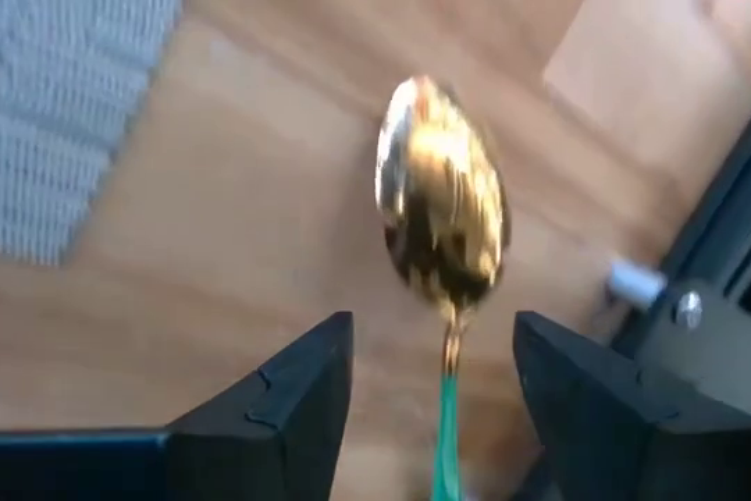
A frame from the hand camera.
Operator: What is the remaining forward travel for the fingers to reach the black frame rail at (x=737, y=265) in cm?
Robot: 6.2 centimeters
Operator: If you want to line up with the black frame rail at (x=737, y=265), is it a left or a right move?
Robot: right
